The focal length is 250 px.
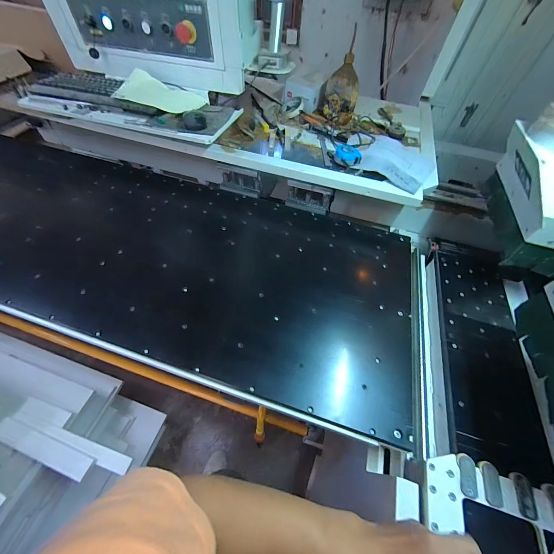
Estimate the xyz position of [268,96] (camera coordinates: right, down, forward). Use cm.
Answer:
(-3.7, -77.7, 106.4)

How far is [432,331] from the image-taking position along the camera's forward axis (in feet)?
2.234

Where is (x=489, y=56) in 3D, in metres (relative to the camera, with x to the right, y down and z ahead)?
(0.994, -1.034, 1.156)

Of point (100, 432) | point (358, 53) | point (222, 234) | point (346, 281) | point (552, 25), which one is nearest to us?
point (346, 281)

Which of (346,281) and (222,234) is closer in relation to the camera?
(346,281)

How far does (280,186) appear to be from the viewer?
3.703ft

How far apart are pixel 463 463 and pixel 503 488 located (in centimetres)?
6.6

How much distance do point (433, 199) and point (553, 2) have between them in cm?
92.5

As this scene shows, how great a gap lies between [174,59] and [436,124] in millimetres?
1394

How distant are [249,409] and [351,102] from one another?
106.4 centimetres

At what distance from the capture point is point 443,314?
25.66 inches

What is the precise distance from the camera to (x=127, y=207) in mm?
827

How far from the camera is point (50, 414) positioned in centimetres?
75.4

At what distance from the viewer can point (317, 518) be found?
301mm

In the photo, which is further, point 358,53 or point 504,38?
point 358,53

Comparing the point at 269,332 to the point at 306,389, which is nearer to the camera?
the point at 306,389

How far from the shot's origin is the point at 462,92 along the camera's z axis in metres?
1.285

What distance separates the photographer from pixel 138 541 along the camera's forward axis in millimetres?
173

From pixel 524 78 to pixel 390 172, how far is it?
1152 millimetres

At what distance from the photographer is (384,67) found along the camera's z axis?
7.070ft

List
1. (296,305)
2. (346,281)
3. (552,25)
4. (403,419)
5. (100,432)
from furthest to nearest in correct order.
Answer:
(552,25) → (100,432) → (346,281) → (296,305) → (403,419)

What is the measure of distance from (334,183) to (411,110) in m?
0.622

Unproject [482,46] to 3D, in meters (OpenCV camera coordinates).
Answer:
(0.943, -1.058, 1.136)
